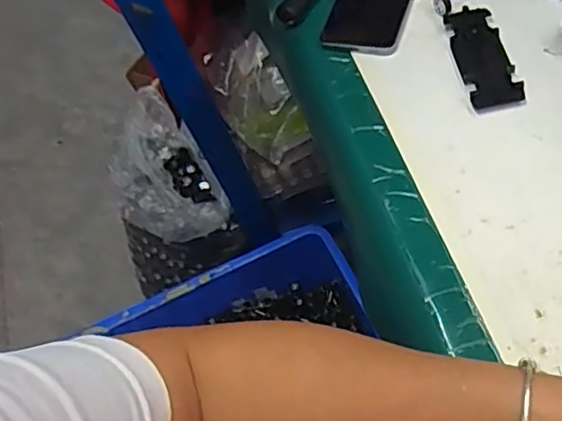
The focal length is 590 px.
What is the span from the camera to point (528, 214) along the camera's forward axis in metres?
0.44

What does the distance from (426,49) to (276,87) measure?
357 millimetres

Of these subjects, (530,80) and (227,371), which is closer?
(227,371)

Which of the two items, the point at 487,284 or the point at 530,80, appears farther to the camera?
the point at 530,80

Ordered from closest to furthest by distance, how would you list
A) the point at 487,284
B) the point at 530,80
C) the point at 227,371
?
1. the point at 227,371
2. the point at 487,284
3. the point at 530,80

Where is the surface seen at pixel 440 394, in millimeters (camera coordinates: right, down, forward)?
(76, 89, 273)

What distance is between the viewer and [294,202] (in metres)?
1.15

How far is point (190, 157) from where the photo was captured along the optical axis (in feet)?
4.44

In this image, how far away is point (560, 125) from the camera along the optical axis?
1.571ft

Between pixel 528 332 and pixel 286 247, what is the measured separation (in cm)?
69.0

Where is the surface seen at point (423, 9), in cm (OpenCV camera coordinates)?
(14.4, -19.8, 60.6)

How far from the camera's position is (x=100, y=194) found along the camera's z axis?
5.430ft

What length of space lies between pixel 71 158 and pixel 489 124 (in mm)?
1517

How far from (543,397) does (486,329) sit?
0.15 metres

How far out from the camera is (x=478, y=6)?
584 mm

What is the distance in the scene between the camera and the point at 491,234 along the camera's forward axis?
43.6cm

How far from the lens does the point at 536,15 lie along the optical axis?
56.3 cm

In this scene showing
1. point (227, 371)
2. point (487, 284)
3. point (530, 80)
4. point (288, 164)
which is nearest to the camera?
point (227, 371)

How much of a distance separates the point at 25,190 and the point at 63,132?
7.87 inches

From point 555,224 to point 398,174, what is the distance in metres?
0.13

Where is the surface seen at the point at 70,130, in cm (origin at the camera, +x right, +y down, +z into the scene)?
(-53.7, -19.9, 184.2)

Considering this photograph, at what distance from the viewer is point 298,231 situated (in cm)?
105.0
